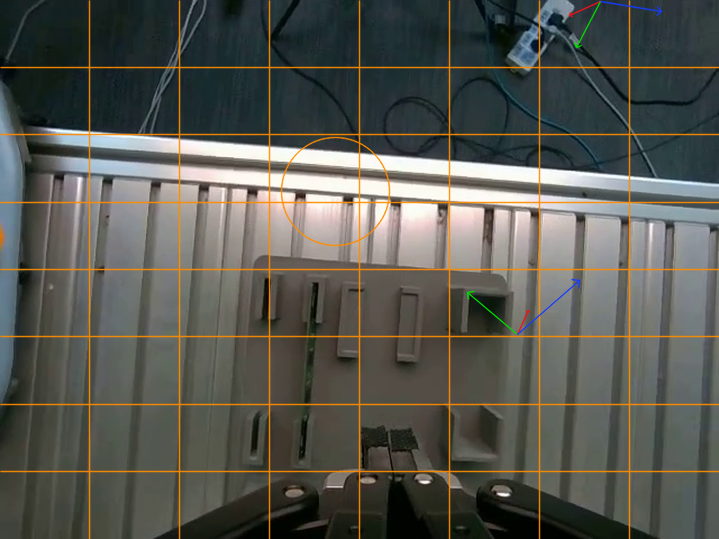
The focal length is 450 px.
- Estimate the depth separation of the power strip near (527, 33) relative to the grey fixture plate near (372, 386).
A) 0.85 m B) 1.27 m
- A
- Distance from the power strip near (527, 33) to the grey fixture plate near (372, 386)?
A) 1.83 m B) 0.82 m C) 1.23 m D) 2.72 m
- C
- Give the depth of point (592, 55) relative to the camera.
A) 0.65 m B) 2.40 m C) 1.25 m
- C
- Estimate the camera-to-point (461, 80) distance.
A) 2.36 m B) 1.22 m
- B
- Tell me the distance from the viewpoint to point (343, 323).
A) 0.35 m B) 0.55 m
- A
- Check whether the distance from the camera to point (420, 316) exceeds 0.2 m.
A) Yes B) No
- A
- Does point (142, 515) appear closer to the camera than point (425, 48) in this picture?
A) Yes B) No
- A
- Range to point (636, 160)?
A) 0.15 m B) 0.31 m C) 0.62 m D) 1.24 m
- D
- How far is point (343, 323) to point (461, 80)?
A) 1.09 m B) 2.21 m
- A
